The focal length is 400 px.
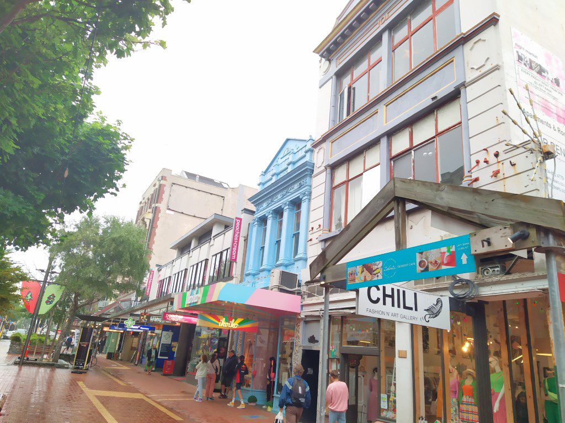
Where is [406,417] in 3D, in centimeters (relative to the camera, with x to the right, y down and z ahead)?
(256, 426, 829)

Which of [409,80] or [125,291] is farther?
[125,291]

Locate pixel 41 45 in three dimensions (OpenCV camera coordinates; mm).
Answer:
(-4524, -3117, 7508)

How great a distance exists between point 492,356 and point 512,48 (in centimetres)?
646

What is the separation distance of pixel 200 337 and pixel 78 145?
15.8 m

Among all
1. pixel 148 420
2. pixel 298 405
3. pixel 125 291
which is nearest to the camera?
pixel 298 405

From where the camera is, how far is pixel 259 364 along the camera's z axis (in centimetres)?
1591

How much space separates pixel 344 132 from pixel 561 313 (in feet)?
34.1

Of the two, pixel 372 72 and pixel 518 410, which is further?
pixel 372 72

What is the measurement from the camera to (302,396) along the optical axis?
8.32 m

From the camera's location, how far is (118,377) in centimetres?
1986

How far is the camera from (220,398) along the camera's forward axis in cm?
1566

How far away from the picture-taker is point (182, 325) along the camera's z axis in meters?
25.7

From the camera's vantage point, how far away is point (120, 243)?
2786cm

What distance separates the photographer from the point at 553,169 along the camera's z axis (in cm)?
737

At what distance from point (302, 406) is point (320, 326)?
13.0 feet

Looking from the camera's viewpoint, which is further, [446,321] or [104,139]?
[104,139]

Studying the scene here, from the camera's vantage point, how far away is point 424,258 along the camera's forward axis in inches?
199

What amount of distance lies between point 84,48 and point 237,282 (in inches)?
541

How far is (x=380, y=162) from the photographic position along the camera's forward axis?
11.4 m

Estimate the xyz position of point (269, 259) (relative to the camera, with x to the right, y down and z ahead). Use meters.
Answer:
(-0.56, 2.07, 17.39)

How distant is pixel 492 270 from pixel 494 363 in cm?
197

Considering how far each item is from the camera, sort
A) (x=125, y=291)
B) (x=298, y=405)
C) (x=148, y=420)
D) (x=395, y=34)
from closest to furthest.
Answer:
(x=298, y=405) → (x=148, y=420) → (x=395, y=34) → (x=125, y=291)
